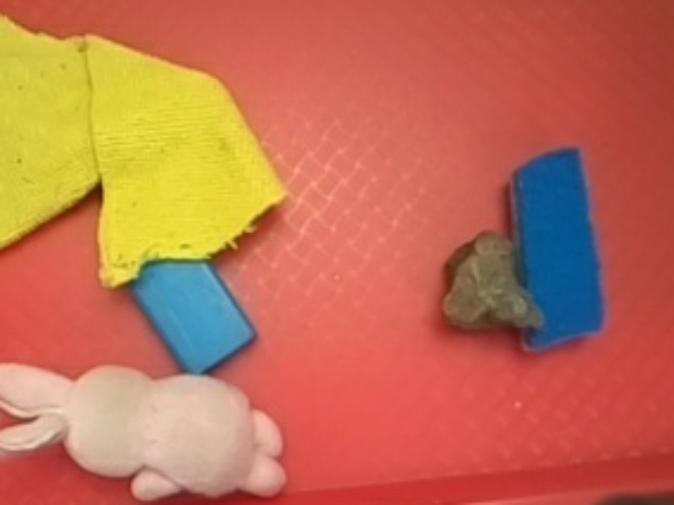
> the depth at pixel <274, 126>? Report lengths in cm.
32.9 cm or so.
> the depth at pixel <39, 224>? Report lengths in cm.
31.6 cm or so.
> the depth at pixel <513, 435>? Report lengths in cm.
31.3 cm or so.
